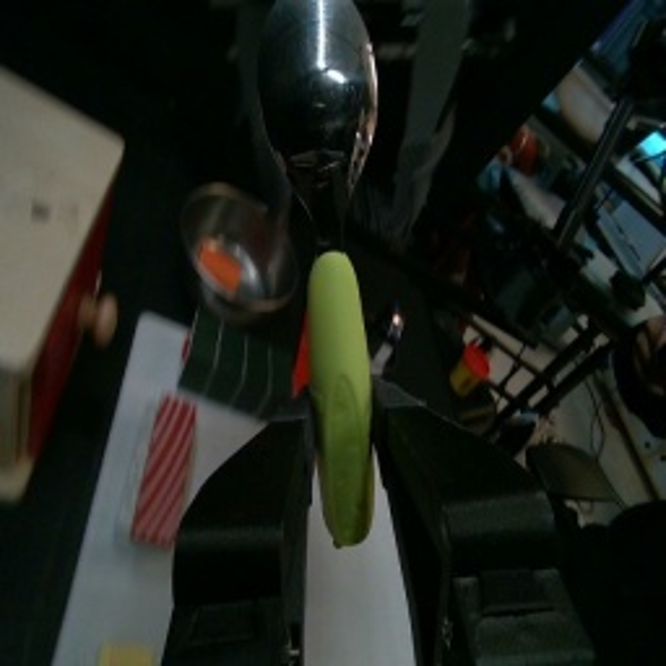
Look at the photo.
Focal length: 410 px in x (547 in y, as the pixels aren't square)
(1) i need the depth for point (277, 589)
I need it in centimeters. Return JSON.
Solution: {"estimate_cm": 7.0}
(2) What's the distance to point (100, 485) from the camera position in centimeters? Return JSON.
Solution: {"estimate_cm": 26.5}
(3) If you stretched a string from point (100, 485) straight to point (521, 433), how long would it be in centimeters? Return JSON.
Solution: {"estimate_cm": 158.1}
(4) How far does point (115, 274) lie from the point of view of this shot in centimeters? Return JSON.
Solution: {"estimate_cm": 34.6}
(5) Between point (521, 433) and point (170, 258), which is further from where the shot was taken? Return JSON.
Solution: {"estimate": "point (521, 433)"}
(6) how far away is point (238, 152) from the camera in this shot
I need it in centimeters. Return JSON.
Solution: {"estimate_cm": 47.4}
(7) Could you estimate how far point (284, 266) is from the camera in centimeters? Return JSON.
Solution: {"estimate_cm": 41.4}
